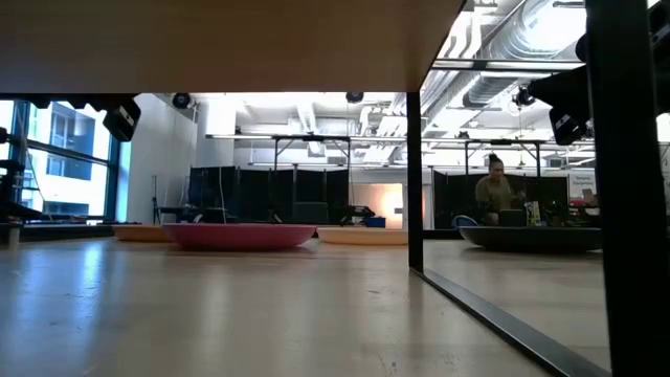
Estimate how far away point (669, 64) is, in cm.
30.6
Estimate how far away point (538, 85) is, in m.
0.382
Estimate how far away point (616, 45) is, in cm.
38.4
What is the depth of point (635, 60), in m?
0.339
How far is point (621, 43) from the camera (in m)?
0.377
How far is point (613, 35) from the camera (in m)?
0.381
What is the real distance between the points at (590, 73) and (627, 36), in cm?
5.9
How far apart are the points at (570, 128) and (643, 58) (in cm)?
13.0
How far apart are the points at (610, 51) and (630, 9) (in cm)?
4.3
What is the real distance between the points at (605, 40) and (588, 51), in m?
0.025
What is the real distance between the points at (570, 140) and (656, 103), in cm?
9.0
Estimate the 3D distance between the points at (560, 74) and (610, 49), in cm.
7.6
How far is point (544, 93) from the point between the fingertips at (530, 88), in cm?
1.6
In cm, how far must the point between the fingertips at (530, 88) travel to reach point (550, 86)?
1.9
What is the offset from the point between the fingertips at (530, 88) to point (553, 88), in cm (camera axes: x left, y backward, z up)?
-1.8, 1.2, -0.4
